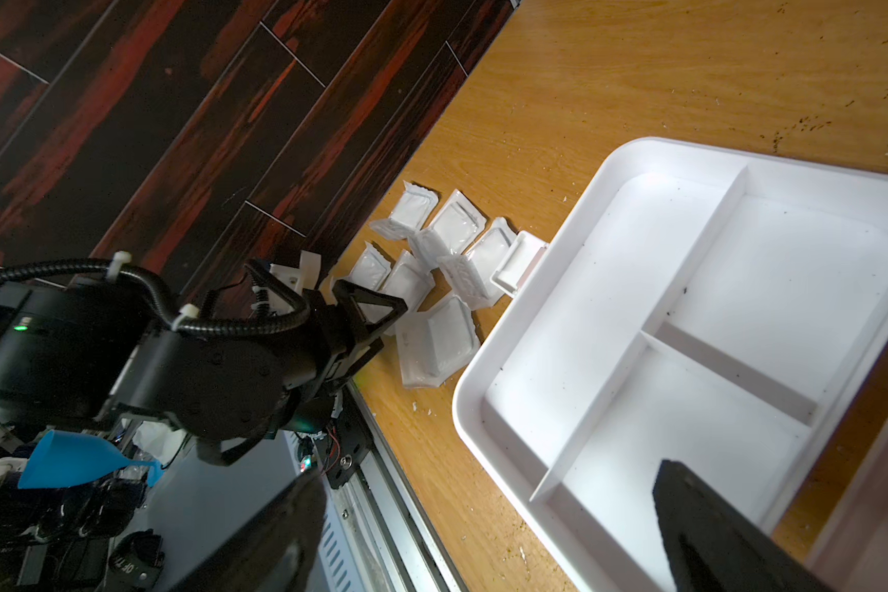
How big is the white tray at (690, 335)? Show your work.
Actual size ≈ 21.3 cm
Edge pixels: (551, 552), (808, 163)
Size in the image = √((808 − 551)² + (552 − 163)²) = 466 px
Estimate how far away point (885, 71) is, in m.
0.28
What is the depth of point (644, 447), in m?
0.18
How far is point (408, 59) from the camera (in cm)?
66.4
